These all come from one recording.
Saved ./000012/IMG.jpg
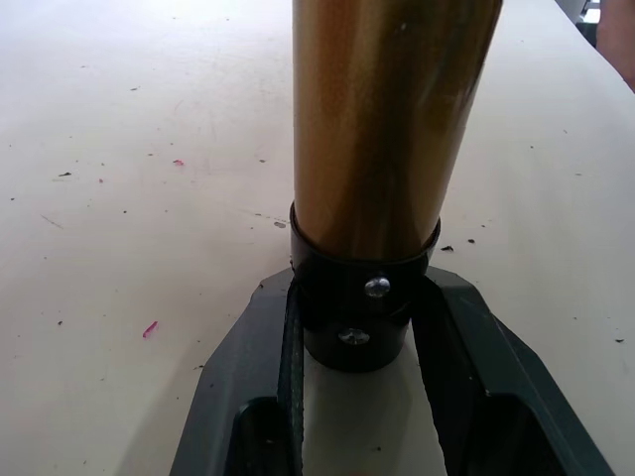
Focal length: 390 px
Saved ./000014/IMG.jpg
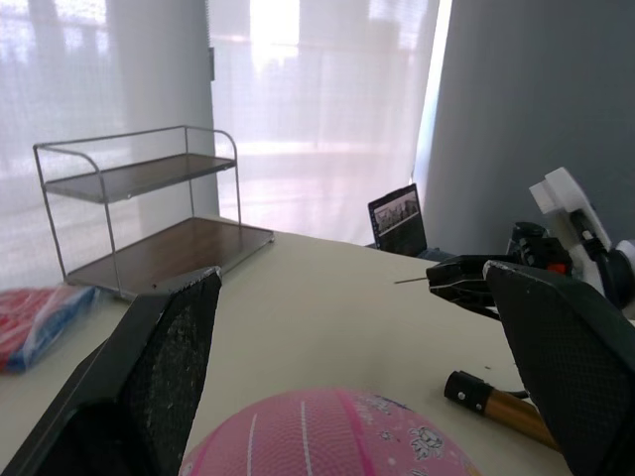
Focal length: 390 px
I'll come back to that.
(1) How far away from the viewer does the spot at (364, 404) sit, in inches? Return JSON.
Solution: {"value_in": 6.9}
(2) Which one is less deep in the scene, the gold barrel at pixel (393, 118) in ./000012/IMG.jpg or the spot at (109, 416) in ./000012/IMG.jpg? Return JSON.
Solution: {"value": "gold barrel at pixel (393, 118) in ./000012/IMG.jpg"}
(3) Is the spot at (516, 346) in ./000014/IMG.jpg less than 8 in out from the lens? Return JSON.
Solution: {"value": true}
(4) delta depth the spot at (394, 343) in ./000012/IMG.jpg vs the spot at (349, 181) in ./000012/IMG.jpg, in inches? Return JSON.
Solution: {"value_in": 1.2}
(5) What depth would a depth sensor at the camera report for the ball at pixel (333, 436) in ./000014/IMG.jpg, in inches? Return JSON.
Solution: {"value_in": 6.0}
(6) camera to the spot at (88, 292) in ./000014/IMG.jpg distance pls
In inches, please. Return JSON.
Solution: {"value_in": 20.4}
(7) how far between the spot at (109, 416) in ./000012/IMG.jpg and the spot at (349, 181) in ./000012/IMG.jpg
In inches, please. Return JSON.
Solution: {"value_in": 3.0}
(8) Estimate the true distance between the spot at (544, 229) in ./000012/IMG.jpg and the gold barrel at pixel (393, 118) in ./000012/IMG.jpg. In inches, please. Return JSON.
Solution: {"value_in": 4.1}
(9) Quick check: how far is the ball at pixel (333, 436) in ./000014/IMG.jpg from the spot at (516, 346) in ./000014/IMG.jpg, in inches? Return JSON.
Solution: {"value_in": 3.6}
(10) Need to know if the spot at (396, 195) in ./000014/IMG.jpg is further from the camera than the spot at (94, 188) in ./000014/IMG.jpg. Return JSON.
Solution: {"value": true}
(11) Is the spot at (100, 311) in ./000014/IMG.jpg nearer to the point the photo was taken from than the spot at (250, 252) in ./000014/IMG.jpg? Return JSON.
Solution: {"value": true}
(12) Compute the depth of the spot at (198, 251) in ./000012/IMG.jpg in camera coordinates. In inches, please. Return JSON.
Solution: {"value_in": 5.0}
